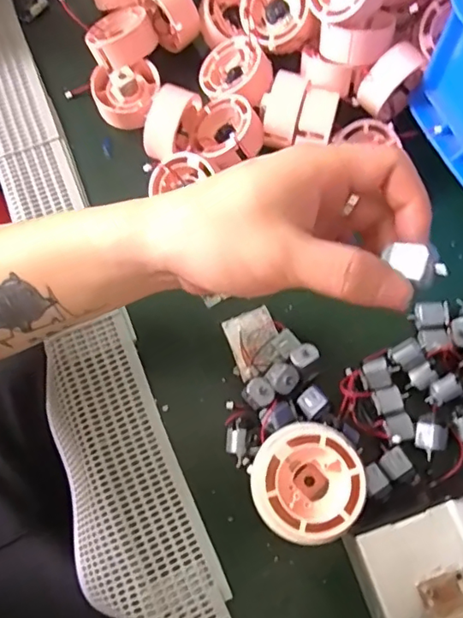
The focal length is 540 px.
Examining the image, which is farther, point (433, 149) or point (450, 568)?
point (433, 149)

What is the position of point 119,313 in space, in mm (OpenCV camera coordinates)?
(-83, 4, 403)

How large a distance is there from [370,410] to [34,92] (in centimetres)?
36.5

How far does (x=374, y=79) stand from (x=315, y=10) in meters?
0.067

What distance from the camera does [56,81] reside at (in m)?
0.473

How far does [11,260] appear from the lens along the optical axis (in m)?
0.295

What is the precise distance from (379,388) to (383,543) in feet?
0.377

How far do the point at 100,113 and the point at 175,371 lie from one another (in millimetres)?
236

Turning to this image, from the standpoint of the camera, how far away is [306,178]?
238 mm

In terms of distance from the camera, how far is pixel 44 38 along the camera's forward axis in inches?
19.34

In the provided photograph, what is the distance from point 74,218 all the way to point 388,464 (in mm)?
247

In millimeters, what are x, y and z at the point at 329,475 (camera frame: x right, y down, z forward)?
(54, 91, 297)

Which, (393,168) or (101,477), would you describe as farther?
(101,477)

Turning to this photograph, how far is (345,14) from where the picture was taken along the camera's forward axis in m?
0.392

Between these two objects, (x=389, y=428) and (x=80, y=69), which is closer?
(x=389, y=428)

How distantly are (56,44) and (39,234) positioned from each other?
0.278 meters

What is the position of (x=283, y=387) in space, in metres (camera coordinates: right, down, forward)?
(0.035, 0.053, 0.366)

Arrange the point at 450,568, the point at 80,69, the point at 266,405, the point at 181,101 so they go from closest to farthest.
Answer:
1. the point at 450,568
2. the point at 266,405
3. the point at 181,101
4. the point at 80,69

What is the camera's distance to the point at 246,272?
24.1cm

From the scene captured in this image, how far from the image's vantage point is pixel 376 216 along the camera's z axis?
263 millimetres

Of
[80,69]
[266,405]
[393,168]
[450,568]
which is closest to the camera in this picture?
[393,168]

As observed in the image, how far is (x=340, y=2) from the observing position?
1.319 ft

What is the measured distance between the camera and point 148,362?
525 mm
